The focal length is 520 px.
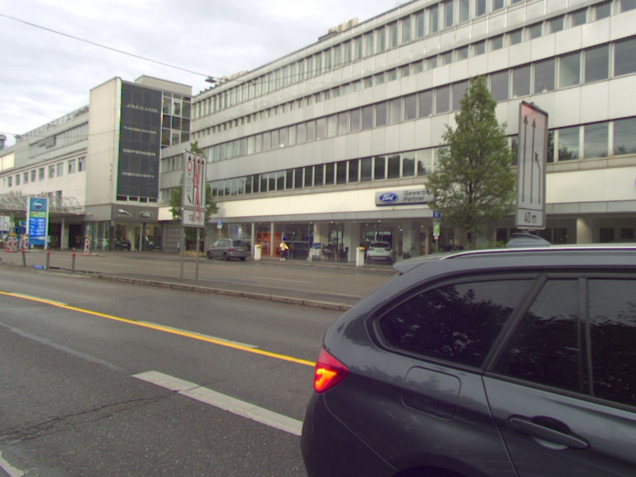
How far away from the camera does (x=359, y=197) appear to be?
117 feet

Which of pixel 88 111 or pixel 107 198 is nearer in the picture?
pixel 107 198

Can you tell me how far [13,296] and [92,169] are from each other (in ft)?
180

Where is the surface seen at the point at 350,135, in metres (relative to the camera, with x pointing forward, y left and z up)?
(36.49, -2.27, 6.98)

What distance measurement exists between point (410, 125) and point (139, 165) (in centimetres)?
3852

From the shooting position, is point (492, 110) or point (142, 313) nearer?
point (142, 313)

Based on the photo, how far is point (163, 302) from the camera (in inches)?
453

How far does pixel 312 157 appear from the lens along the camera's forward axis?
3968cm

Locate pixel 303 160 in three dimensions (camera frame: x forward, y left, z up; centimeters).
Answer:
(4041, 114, 585)

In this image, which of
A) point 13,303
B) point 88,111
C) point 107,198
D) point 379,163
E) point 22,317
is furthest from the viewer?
point 88,111

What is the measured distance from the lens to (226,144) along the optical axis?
50.4m

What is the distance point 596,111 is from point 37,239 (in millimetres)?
54550

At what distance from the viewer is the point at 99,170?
61.0 meters

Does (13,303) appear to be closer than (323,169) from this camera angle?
Yes

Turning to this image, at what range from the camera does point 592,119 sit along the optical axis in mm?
23879

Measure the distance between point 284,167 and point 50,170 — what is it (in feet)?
165

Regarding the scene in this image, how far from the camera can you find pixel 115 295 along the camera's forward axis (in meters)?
12.8

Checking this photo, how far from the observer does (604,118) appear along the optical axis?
2352 centimetres

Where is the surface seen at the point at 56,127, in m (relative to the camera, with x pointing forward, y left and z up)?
(74.23, 37.17, 15.32)

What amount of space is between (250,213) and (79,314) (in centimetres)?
3675

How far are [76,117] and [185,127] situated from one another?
16.4 m

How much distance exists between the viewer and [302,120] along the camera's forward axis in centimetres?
4079

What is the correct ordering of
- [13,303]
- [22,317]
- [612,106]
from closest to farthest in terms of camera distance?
[22,317] → [13,303] → [612,106]
